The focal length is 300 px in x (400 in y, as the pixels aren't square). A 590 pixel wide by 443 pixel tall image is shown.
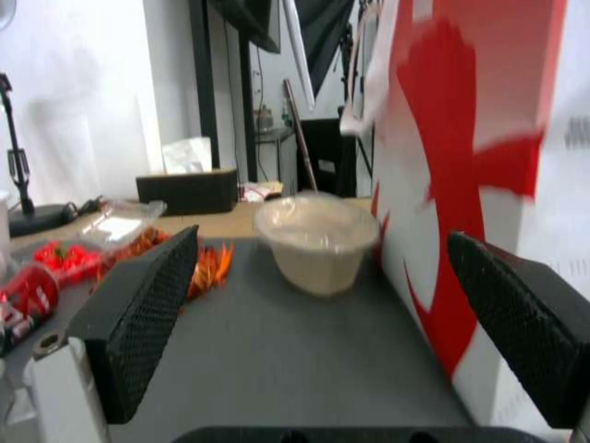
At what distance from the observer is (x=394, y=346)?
28.8cm

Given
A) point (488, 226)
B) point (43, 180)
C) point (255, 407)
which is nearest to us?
point (488, 226)

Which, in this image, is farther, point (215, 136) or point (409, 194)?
point (215, 136)

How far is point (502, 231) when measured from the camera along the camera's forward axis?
177 millimetres

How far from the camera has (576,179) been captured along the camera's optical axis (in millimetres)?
161

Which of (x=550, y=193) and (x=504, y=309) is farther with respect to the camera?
(x=550, y=193)

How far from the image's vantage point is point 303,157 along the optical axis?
8.676 ft

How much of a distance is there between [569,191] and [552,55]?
0.187ft

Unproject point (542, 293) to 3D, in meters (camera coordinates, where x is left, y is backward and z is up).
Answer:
(-0.066, -0.079, -0.015)

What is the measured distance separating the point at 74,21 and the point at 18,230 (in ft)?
1.369

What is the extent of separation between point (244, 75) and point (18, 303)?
115.5 centimetres

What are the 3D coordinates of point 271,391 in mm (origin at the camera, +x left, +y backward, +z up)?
(21, -252, -109)

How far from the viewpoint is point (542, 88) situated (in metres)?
0.148

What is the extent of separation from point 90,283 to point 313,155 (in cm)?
245.7

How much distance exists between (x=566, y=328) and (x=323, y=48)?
4.349ft

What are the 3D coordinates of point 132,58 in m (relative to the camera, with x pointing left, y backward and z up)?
(0.427, -0.770, 0.317)

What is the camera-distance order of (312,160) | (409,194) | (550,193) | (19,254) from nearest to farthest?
(550,193) < (409,194) < (19,254) < (312,160)

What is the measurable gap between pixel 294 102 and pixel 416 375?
2391mm

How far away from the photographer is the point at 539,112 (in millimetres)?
151

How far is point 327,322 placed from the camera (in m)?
0.330

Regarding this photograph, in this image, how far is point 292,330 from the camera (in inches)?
12.65

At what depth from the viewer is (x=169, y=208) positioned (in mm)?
740

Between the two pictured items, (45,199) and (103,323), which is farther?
(45,199)
